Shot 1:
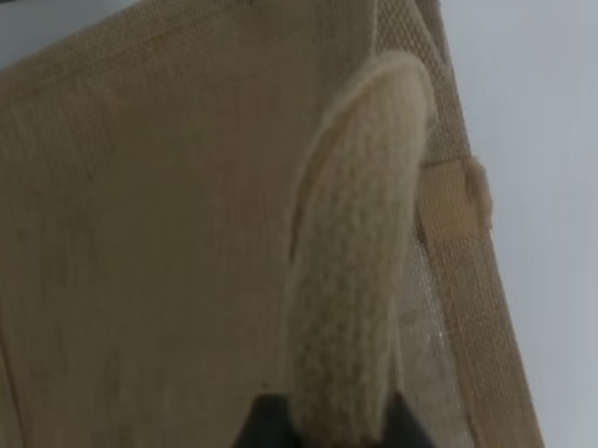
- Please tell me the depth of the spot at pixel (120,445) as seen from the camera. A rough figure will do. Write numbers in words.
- fifteen inches
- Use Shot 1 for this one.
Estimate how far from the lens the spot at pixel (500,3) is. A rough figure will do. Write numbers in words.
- seventeen inches
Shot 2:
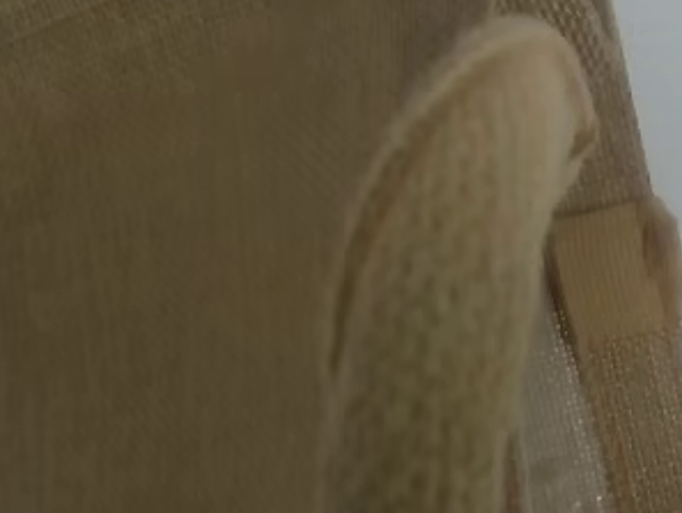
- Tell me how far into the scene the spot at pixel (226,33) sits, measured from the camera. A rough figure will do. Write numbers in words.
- sixteen inches
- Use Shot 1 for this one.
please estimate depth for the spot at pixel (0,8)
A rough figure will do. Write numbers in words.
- eighteen inches
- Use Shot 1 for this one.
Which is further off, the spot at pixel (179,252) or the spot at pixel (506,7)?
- the spot at pixel (506,7)
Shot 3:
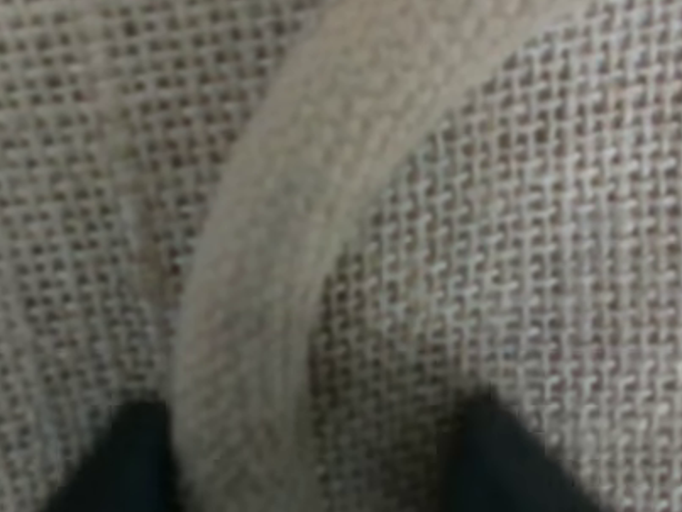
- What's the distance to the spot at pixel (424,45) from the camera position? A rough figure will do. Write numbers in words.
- four inches
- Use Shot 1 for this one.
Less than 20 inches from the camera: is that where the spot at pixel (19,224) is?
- yes
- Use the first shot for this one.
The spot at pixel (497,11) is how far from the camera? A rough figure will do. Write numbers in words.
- seventeen inches
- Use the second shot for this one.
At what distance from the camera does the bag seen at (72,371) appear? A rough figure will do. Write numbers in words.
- sixteen inches
